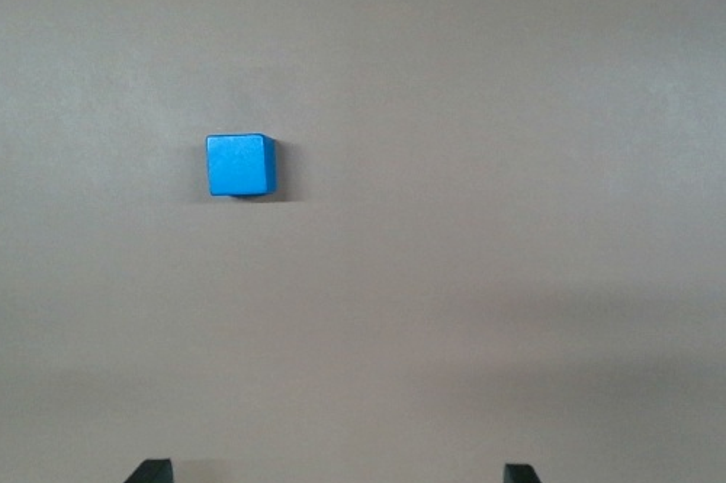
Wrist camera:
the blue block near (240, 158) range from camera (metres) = 0.46
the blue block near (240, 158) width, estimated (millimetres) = 54
